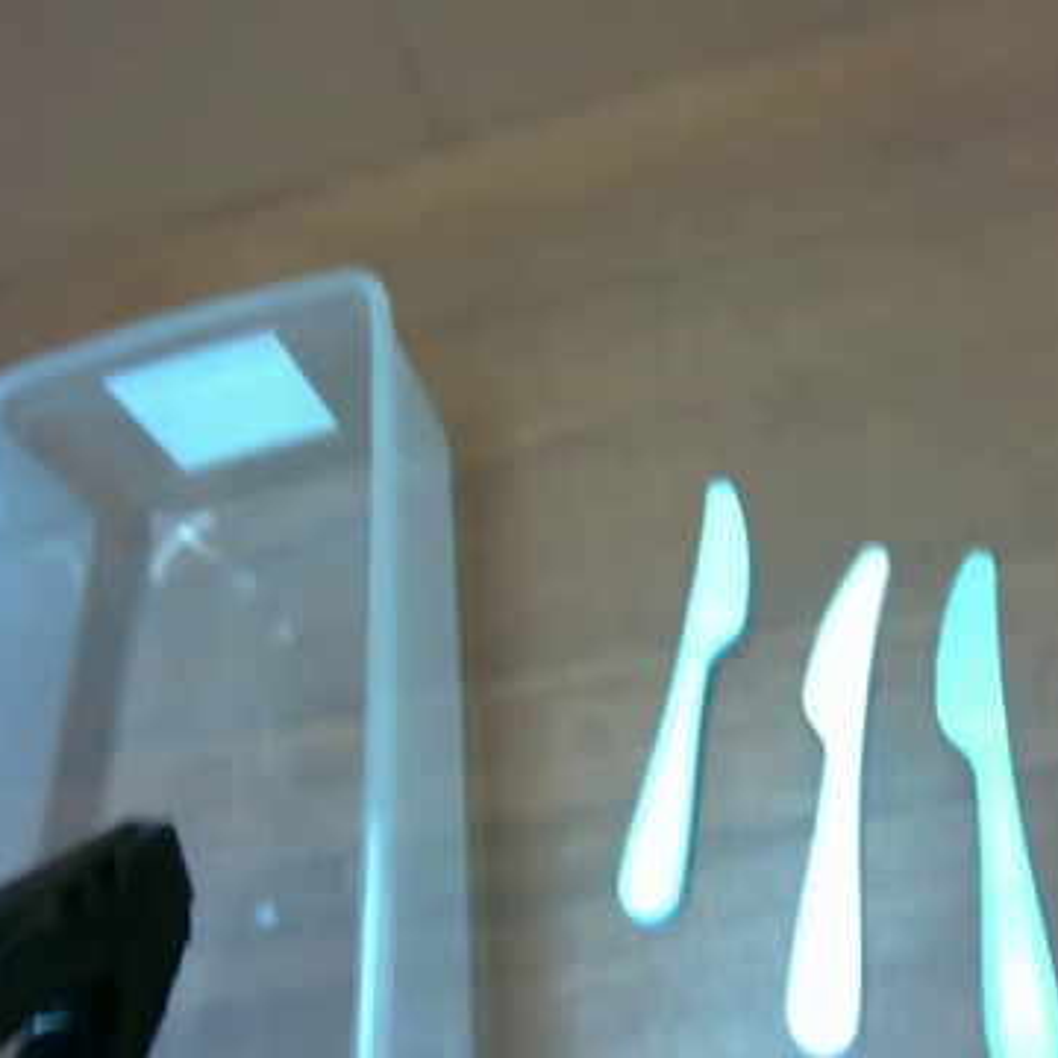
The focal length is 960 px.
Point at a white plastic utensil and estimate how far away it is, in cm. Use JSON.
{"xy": [653, 862], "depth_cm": 32.9}
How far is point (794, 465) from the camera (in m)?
0.400
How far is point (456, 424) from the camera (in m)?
0.459
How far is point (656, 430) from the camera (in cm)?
42.8
